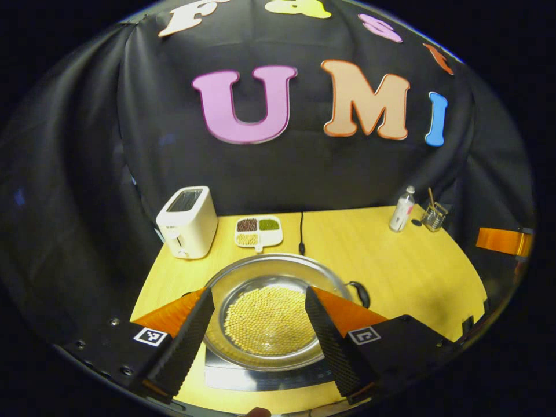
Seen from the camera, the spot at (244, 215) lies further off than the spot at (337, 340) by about 626 mm.
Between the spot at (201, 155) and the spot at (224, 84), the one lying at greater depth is the spot at (201, 155).
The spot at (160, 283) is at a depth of 396 mm.
